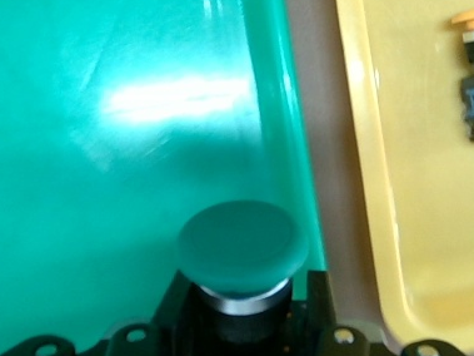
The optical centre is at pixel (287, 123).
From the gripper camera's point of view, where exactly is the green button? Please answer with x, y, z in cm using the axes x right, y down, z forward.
(-1.3, 3.5, 13.8)
